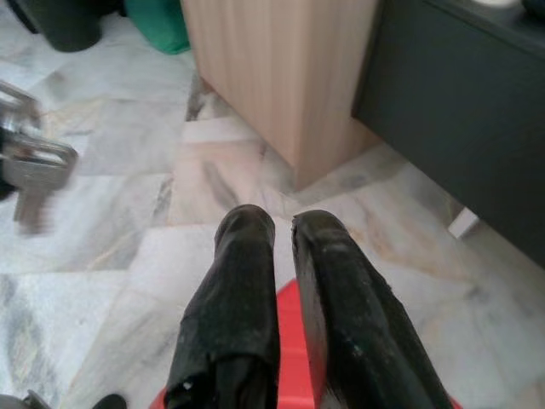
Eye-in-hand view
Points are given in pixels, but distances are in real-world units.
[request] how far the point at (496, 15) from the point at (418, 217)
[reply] 56.1 cm
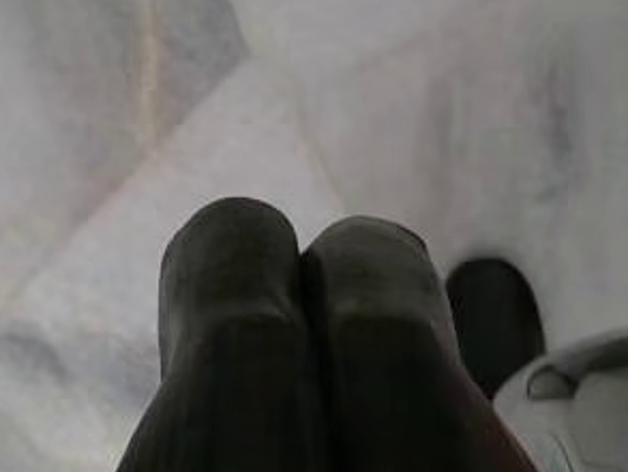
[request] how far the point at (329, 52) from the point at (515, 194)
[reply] 17.2 cm
